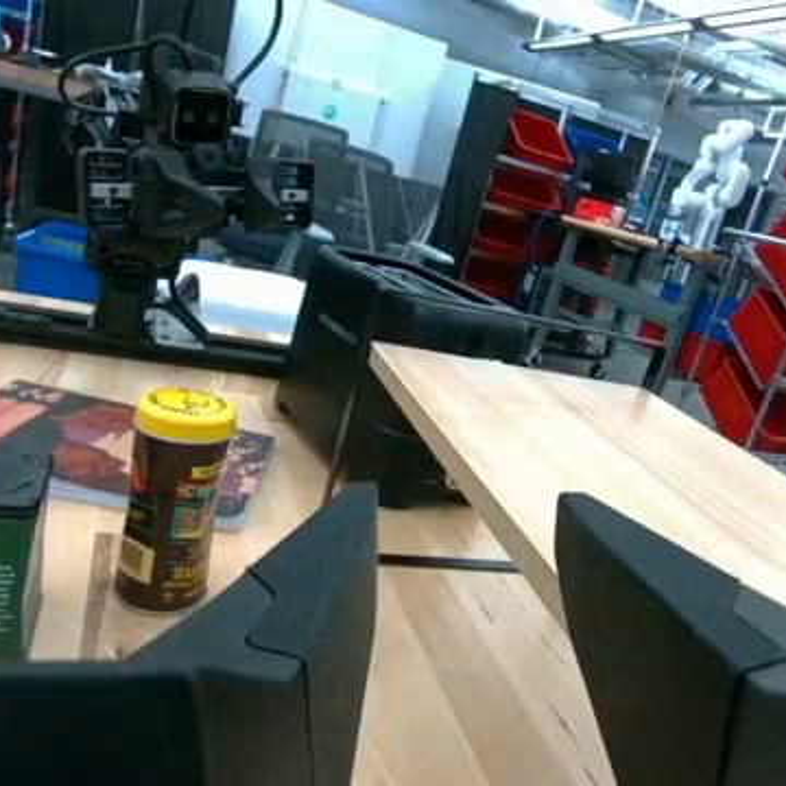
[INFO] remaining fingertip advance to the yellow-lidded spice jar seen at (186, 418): 214 millimetres
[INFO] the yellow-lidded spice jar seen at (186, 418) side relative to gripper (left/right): left
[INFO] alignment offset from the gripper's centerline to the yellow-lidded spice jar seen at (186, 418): left: 116 millimetres / down: 71 millimetres
